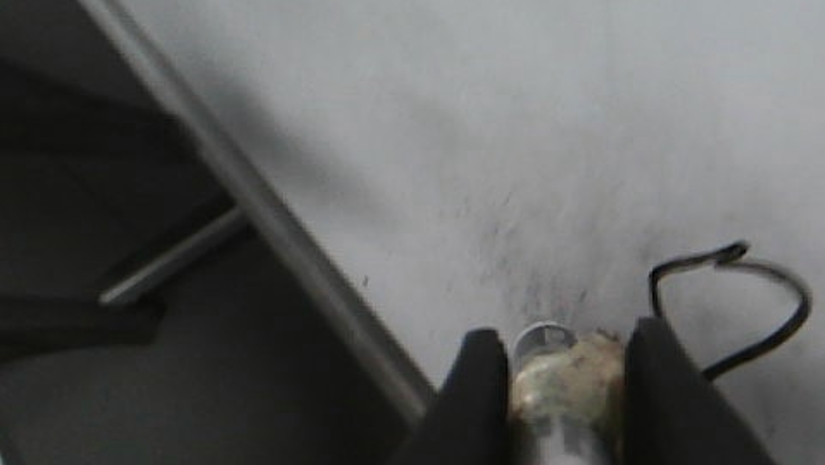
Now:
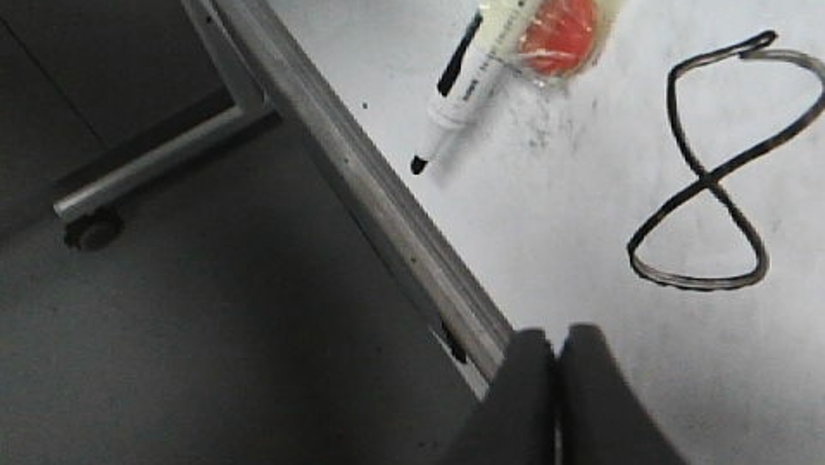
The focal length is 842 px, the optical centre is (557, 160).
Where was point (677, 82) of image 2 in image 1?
[659, 284]
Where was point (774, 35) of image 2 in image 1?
[746, 246]
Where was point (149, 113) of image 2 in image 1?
[180, 201]
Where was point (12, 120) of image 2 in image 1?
[50, 224]
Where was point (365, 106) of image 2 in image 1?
[367, 281]
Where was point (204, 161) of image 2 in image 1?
[238, 240]
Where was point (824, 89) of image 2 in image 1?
[801, 301]
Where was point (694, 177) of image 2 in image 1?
hidden
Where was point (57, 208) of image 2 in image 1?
[103, 299]
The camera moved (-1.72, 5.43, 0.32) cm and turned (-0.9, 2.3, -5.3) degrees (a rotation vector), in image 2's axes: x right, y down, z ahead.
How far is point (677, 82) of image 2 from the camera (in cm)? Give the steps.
Same point in image 1: (659, 284)
Lens distortion: small
Corrected for the turn = (659, 284) rotated by (0.9, -2.3, 5.3) degrees = (614, 277)
Disparity in y = 277 - 82 = 195 px
Pixels from centre = 277 - 160 = 117 px
Depth = (focal length * move down - pixels from centre * move ahead) / disparity = (842 * 5.43 - 117 * 0.32) / 195 = (4572.06 - 37.44) / 195 = 4534.62 / 195 = 23.3 cm
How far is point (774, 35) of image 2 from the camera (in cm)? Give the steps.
Same point in image 1: (746, 246)
Lens distortion: small
Corrected for the turn = (746, 246) rotated by (0.9, -2.3, 5.3) degrees = (703, 247)
Disparity in y = 247 - 35 = 212 px
Pixels from centre = 247 - 160 = 87 px
Depth = (focal length * move down - pixels from centre * move ahead) / disparity = (842 * 5.43 - 87 * 0.32) / 212 = (4572.06 - 27.84) / 212 = 4544.22 / 212 = 21.4 cm
